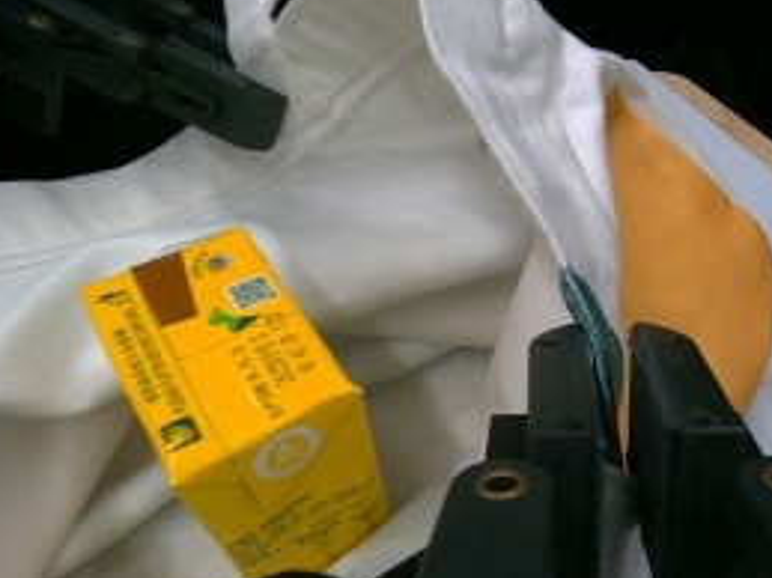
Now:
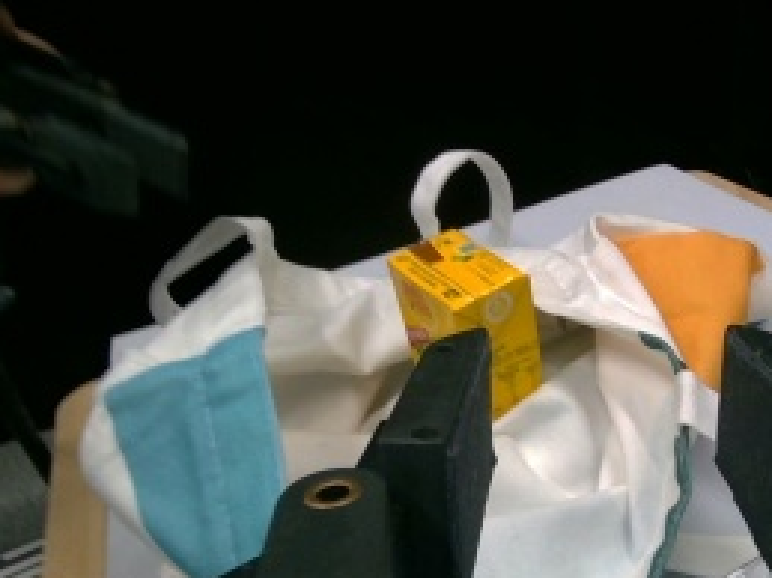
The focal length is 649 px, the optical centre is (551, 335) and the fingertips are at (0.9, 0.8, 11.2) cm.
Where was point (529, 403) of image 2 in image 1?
[354, 562]
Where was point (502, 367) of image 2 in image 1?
[305, 527]
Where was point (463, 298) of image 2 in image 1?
[204, 448]
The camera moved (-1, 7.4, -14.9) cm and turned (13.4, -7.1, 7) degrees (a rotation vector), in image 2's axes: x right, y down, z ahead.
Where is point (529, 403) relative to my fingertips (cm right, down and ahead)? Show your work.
Same point in image 1: (354, 562)
Lens distortion: small
Without the rotation = (354, 562) rotated by (-13.4, 7.1, -7) degrees = (462, 762)
Disparity in y = 762 - 403 = 359 px
Pixels from centre = 762 - 335 = 427 px
Depth = (focal length × move down - pixels from centre × move ahead) / disparity = (649 × 7.4 - 427 × (-14.9)) / 359 = (4802.6 - (-6362.3)) / 359 = 11164.9 / 359 = 31.1 cm
Right of the camera = (x - centre x) × depth / focal length = (529 - 551) × 31.1 / 649 = -1.1 cm
Down from the camera = (y - centre y) × depth / focal length = (403 - 335) × 31.1 / 649 = 3.3 cm
From the fingertips = (right, down, depth) - fingertips = (-1.1, 3.3, 31.1) - (0.9, 0.8, 11.2) = (-2.0, 2.5, 19.9) cm
Would closing now pinch that exact spot? no
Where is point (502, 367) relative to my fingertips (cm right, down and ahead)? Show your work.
Same point in image 1: (305, 527)
Lens distortion: small
Without the rotation = (305, 527) rotated by (-13.4, 7.1, -7) degrees = (408, 723)
Disparity in y = 723 - 367 = 356 px
Pixels from centre = 723 - 335 = 388 px
Depth = (focal length × move down - pixels from centre × move ahead) / disparity = (649 × 7.4 - 388 × (-14.9)) / 356 = (4802.6 - (-5781.2)) / 356 = 10583.8 / 356 = 29.7 cm
Right of the camera = (x - centre x) × depth / focal length = (502 - 551) × 29.7 / 649 = -2.2 cm
Down from the camera = (y - centre y) × depth / focal length = (367 - 335) × 29.7 / 649 = 1.5 cm
From the fingertips = (right, down, depth) - fingertips = (-2.2, 1.5, 29.7) - (0.9, 0.8, 11.2) = (-3.1, 0.7, 18.5) cm
Would closing now pinch that exact spot? no
